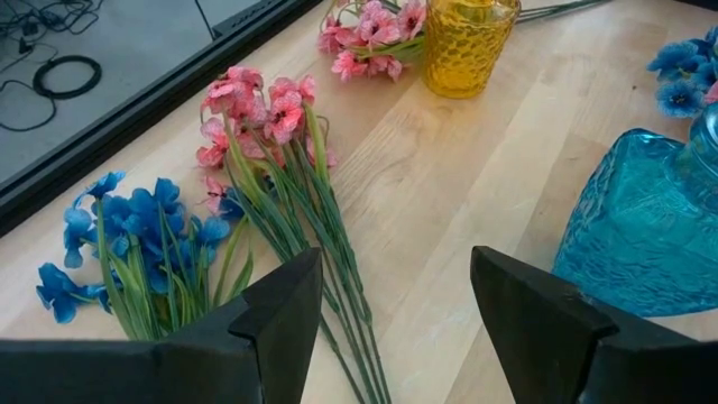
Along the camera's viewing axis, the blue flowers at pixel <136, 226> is 21.4 cm out.
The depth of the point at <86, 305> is 22.6 cm.
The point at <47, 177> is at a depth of 26.0 cm.
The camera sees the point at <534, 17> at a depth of 40.3 cm.
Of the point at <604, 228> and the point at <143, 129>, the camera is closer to the point at <604, 228>.
